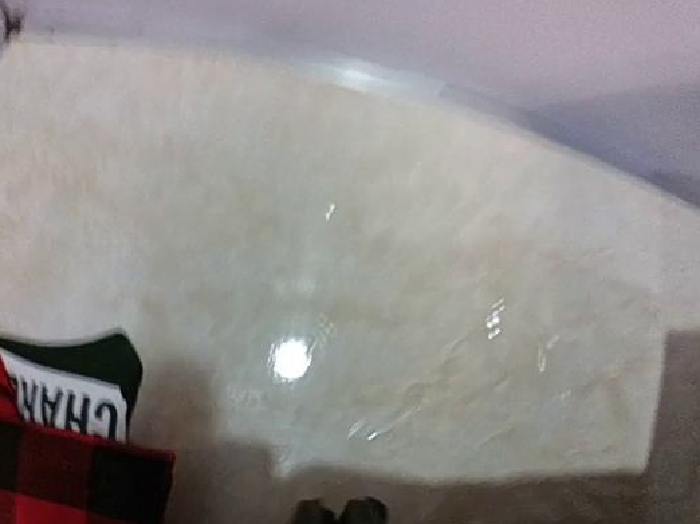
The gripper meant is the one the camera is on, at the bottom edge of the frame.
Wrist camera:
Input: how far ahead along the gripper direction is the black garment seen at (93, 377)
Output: Approximately 0.129 m.
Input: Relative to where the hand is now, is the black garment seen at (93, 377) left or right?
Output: The black garment seen at (93, 377)? left.
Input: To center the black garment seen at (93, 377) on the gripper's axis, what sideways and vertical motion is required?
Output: The gripper should go 0.140 m left and 0.061 m down.
